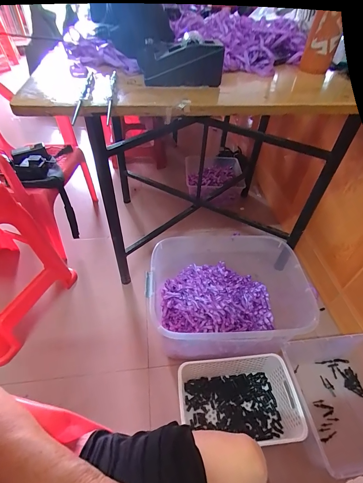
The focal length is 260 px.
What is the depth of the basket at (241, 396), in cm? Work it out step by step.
Endpoints: (178, 403), (300, 404)
Real size ≈ 34.0 cm
Size in the image = √((300 - 178)² + (404 - 403)²) = 122 px
Depth = focal length × real size / size in the image = 260 × 34.0 / 122 = 72.5 cm
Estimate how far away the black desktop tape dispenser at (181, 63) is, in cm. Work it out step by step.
Endpoints: (139, 63), (223, 63)
Real size ≈ 15.9 cm
Size in the image = 223 - 139 = 84 px
Depth = focal length × real size / size in the image = 260 × 15.9 / 84 = 49.2 cm
